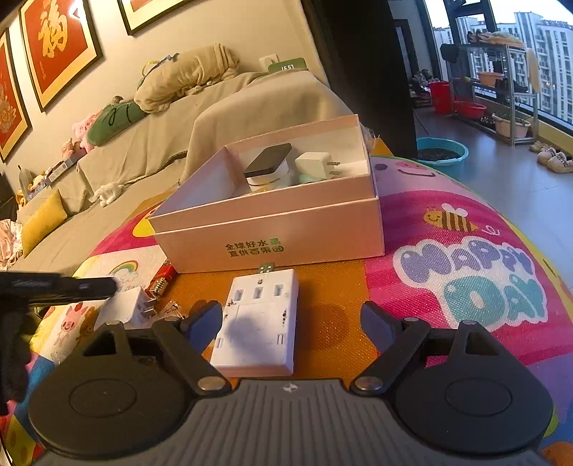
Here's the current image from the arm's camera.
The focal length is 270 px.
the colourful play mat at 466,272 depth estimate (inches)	6.2
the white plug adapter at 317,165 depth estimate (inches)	12.2
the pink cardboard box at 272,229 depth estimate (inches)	7.8
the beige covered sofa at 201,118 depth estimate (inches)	17.7
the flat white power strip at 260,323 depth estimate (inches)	6.2
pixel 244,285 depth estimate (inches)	7.5
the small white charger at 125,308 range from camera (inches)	6.8
